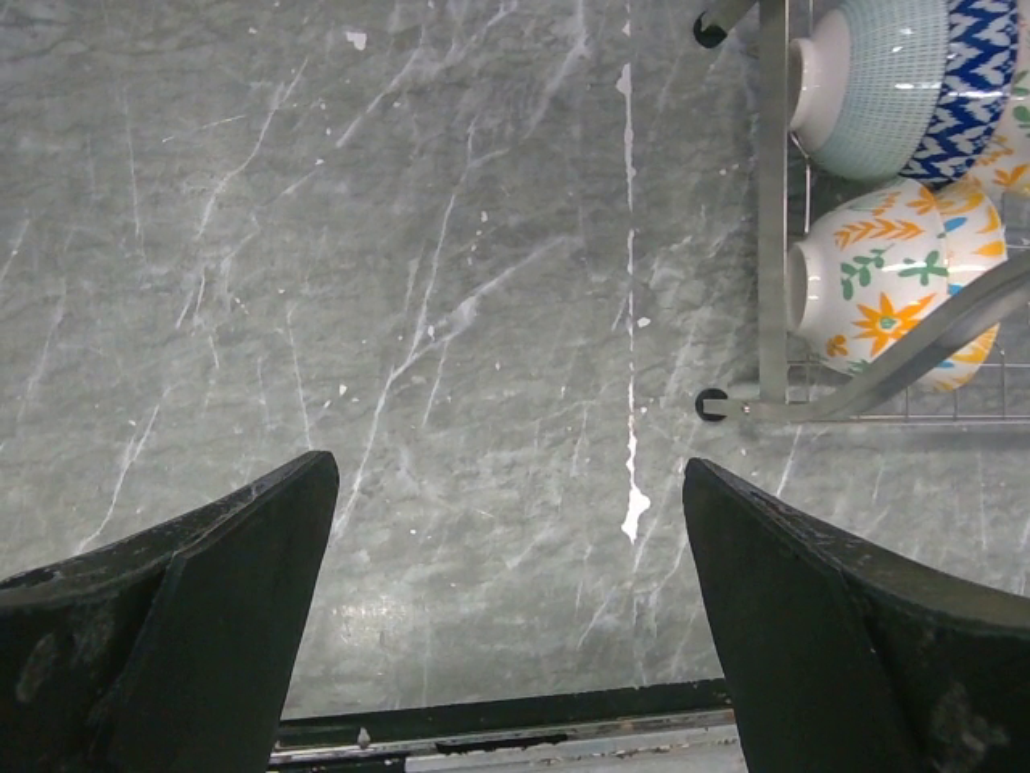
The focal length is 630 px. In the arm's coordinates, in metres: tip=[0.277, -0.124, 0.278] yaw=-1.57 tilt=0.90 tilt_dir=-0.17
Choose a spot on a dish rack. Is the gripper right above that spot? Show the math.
Dish rack: pixel (974, 310)
Where the gripper would land: (436, 423)
Error right in the image ≈ 0.175 m
Error up in the image ≈ 0.049 m
Image right, in the arm's axes = (cos(yaw), sin(yaw)) = (cos(-1.57), sin(-1.57)) = (0.001, -1.000)
Image up, in the arm's axes = (-sin(yaw), cos(yaw)) = (1.000, 0.001)
Move = error right * image right + error up * image up = 0.175 * (0.001, -1.000) + 0.049 * (1.000, 0.001) = (0.049, -0.175) m
Goal = tip + move = (0.277, -0.124) + (0.049, -0.175) = (0.326, -0.299) m
Length of the move = sqrt(0.049^2 + (-0.175)^2) = 0.182 m
Lined up (within 0.02 m)? 0.182 >= 0.02, so no
